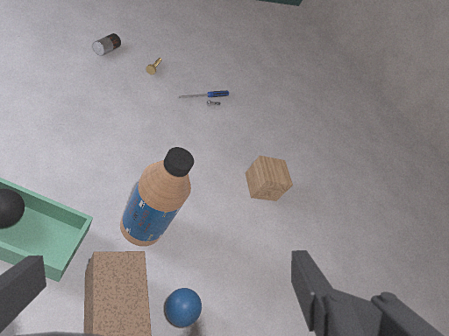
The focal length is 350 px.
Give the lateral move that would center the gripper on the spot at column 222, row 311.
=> Right 0.020 m
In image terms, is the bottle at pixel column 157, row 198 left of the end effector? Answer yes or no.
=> Yes
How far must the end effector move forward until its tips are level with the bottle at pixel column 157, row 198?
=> About 0.229 m
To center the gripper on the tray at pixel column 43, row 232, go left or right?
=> Left
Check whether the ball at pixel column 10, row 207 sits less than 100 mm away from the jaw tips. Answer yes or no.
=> No
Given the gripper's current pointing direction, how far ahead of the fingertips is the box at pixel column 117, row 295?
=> About 0.182 m
